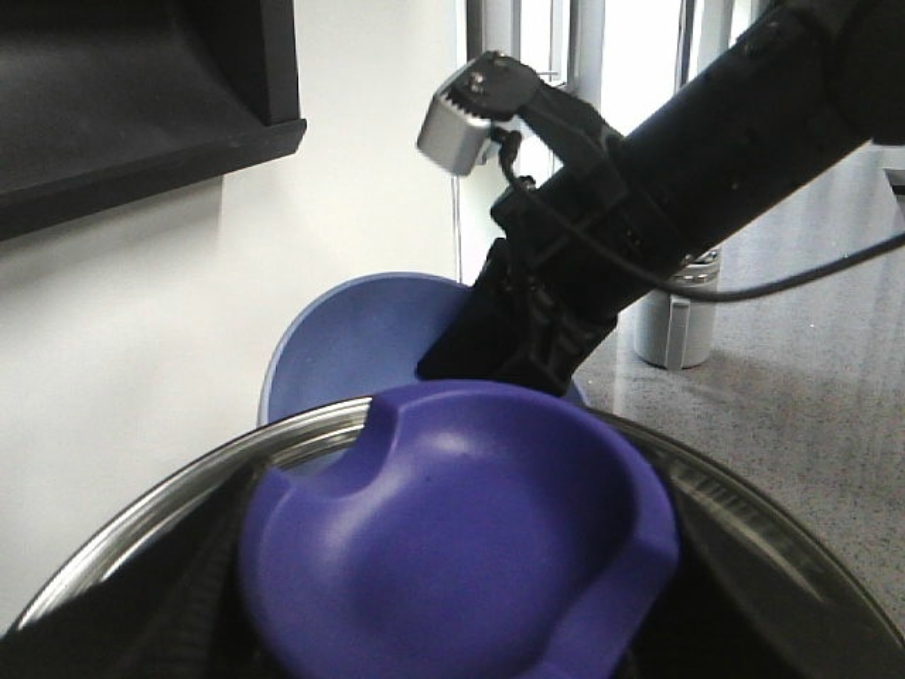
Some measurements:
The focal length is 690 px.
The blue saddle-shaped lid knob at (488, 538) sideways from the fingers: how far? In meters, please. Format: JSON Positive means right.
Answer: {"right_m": 0.005}
